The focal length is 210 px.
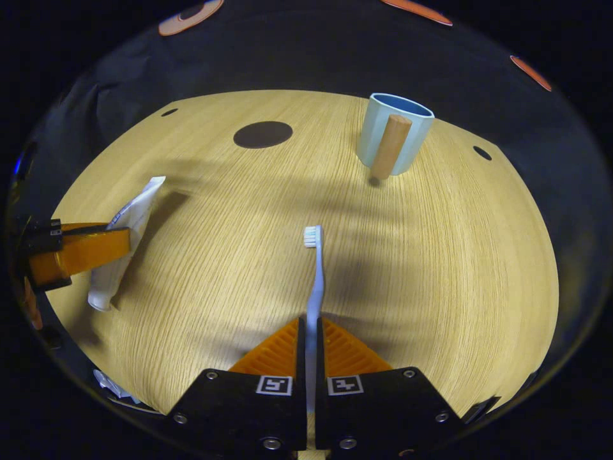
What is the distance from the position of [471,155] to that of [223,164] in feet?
1.583

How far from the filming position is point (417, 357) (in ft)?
0.414

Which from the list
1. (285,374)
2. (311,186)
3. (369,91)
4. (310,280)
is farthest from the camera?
(369,91)

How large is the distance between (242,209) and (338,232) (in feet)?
0.341

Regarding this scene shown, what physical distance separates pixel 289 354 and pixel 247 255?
0.379 ft

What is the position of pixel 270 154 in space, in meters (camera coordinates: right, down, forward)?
(-0.049, -0.117, 0.259)

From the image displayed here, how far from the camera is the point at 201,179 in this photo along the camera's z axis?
23.8 centimetres

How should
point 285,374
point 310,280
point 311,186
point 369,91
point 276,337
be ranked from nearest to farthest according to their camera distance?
1. point 285,374
2. point 276,337
3. point 310,280
4. point 311,186
5. point 369,91

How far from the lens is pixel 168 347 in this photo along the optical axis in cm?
12.6

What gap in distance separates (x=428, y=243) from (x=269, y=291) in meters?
0.170

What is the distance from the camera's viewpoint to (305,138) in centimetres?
28.2

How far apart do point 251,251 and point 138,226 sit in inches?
5.07

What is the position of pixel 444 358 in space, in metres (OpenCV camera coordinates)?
(0.133, 0.137, 0.123)

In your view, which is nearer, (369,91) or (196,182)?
(196,182)

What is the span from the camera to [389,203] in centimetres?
21.8

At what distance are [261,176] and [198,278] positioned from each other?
0.496ft

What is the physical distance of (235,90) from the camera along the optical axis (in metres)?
0.478

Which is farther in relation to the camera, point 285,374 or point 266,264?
point 266,264

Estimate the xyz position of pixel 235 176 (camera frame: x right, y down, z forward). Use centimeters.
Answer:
(-8.9, -7.7, 23.8)

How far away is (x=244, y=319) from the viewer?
0.484 feet

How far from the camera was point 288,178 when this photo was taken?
0.765ft

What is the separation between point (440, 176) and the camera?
25.4cm
